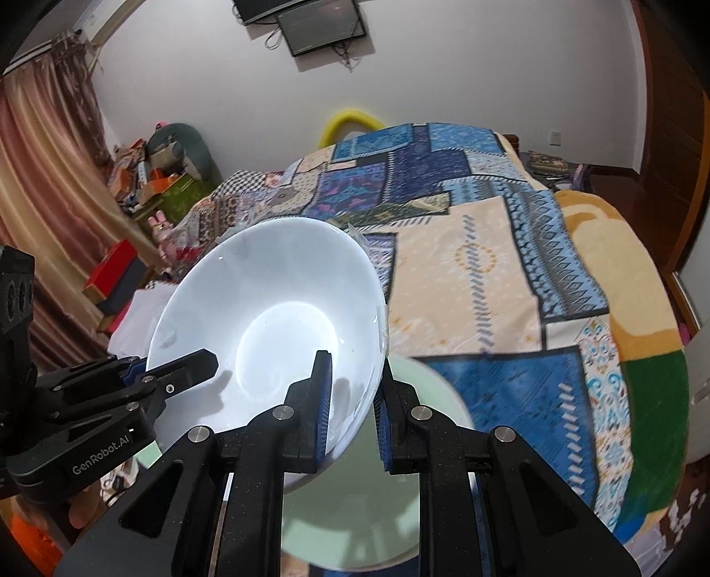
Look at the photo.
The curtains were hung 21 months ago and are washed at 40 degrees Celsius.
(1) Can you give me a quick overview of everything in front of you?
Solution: I'm in a bedroom with a white bowl at my gripper and a pale green plate behind it, while another black gripper reaches in from the left. Beyond them is a bed with a colourful patchwork cover. There are striped curtains and a pile of clutter on the left, and a brown door on the right.
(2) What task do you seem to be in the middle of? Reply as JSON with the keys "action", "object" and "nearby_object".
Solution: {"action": "holding or moving", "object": "white bowl", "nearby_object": "pale green plate"}
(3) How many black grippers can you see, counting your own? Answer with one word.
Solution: Two
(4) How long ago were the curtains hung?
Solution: The curtains were hung 21 months ago.
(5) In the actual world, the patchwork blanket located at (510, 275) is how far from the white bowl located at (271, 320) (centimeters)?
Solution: About 26.1cm
